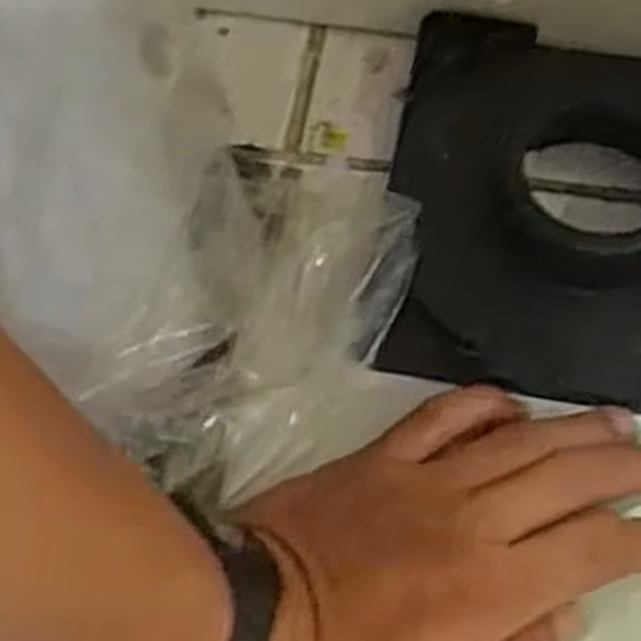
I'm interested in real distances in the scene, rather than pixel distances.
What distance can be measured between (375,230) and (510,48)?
0.373 feet

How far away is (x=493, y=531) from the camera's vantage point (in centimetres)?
34.3

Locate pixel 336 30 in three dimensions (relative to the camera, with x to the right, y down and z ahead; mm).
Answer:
(6, -121, 483)

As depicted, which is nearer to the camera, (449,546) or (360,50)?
(449,546)

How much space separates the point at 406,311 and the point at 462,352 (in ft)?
0.078

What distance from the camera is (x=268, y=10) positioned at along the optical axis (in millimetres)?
481

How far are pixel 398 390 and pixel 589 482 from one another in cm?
8.1

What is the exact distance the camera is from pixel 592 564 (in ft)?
1.140

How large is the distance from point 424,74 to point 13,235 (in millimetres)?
225

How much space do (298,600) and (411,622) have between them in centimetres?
3.3

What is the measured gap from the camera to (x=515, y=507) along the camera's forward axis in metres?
0.350

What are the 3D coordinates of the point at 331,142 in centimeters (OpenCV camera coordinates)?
(0.4, -7.1, 46.4)

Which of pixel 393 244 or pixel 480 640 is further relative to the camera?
pixel 393 244

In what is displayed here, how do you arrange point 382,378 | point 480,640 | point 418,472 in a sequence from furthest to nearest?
point 382,378 > point 418,472 > point 480,640

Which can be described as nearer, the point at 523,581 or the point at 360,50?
the point at 523,581

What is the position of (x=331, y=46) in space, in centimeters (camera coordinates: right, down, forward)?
(0.4, -11.5, 48.4)

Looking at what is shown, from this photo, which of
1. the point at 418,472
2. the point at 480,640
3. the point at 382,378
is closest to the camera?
the point at 480,640

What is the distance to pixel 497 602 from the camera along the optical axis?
0.331 meters

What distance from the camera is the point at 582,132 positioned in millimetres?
448

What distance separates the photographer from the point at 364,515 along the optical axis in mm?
357

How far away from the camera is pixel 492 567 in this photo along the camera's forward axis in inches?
13.15

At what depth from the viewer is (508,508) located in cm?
34.9

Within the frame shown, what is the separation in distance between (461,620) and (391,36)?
0.253m
